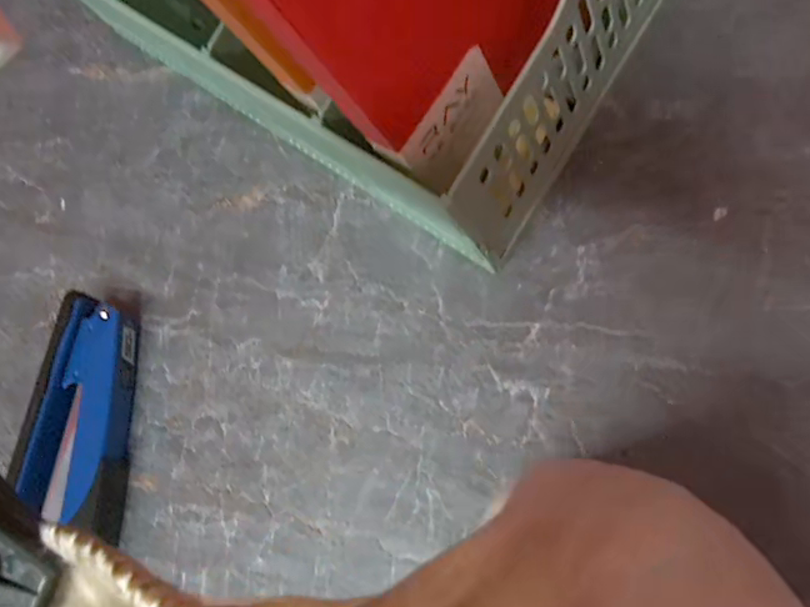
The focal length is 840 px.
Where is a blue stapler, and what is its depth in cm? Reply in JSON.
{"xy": [73, 429], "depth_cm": 48.7}
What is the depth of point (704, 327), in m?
0.409
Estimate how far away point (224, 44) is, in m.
0.436
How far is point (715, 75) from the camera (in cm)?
43.4
